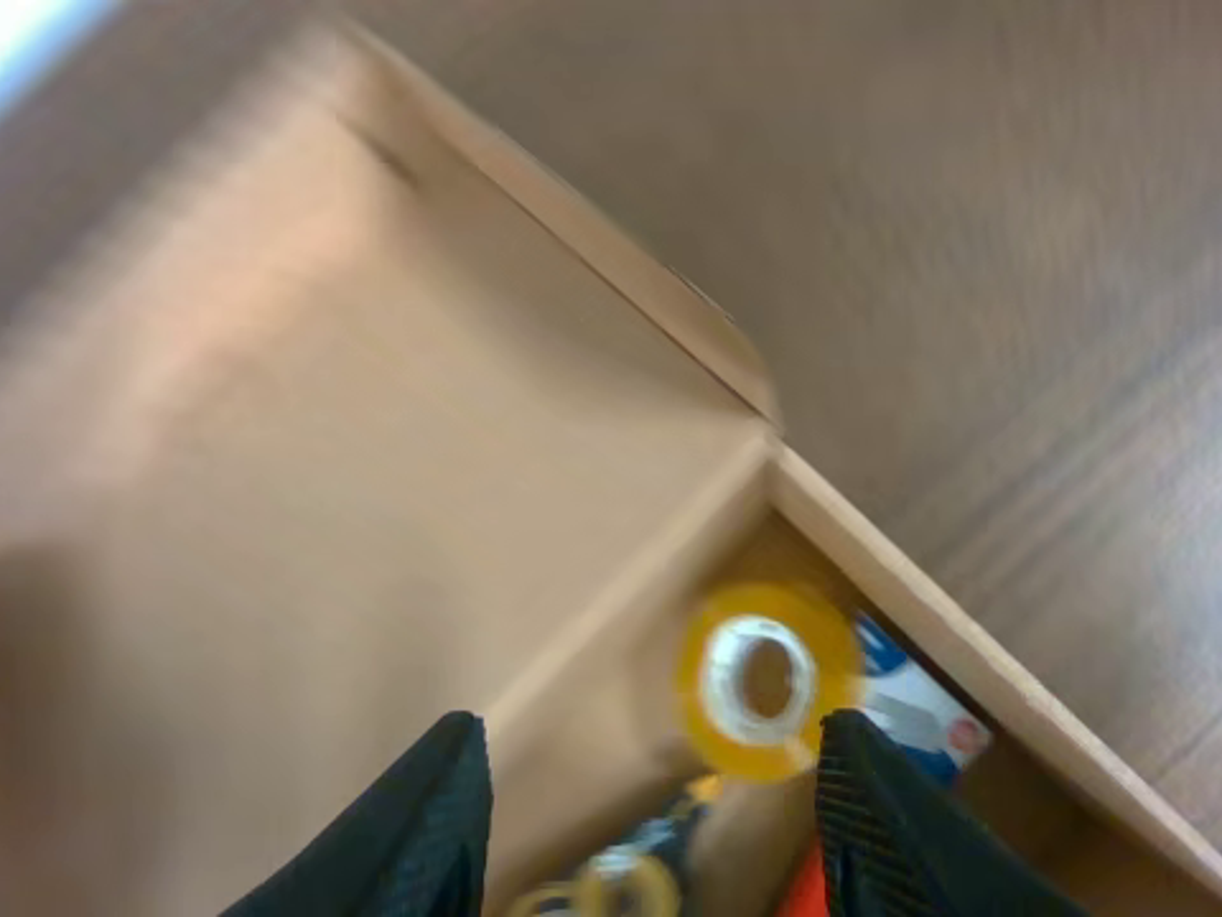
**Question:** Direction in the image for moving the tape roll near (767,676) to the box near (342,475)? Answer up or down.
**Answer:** up

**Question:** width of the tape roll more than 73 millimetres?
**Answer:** No

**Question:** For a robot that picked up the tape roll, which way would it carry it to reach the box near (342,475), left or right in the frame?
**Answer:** left

